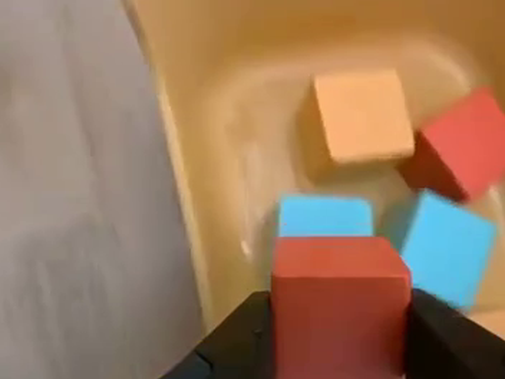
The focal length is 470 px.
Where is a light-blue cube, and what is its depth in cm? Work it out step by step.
Position in the image: (313, 216)
Endpoints: (279, 216), (372, 216)
Apparent size = 372 - 279 = 93 px
Physical size ~ 2.9 cm
Depth = focal length * physical size / apparent size = 470 * 2.9 / 93 = 14.7 cm
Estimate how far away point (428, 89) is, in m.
0.18
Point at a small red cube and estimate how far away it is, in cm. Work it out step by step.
Position in the image: (469, 145)
Endpoints: (436, 118), (485, 191)
Apparent size = sqrt((485 - 436)**2 + (191 - 118)**2) = 88 px
Physical size ~ 2.9 cm
Depth = focal length * physical size / apparent size = 470 * 2.9 / 88 = 15.5 cm
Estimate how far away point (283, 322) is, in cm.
9.7
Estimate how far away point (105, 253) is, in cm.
16.1
